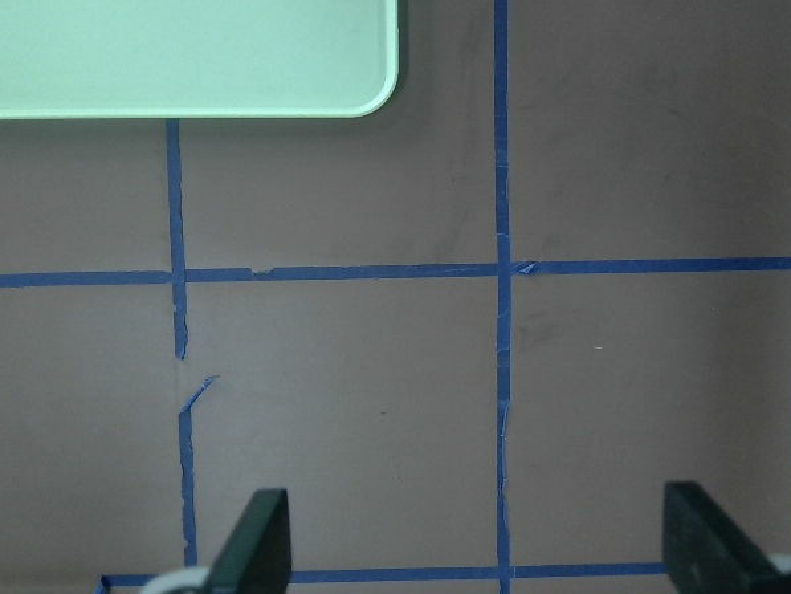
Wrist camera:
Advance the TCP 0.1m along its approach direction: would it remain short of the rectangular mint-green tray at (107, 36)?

Yes.

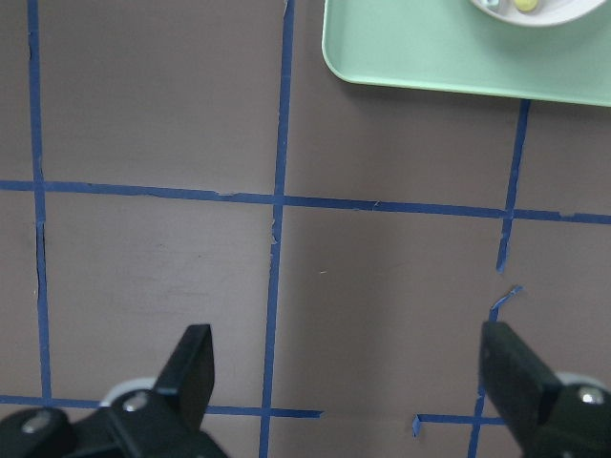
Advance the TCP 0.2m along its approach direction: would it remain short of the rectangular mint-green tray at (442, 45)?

Yes.

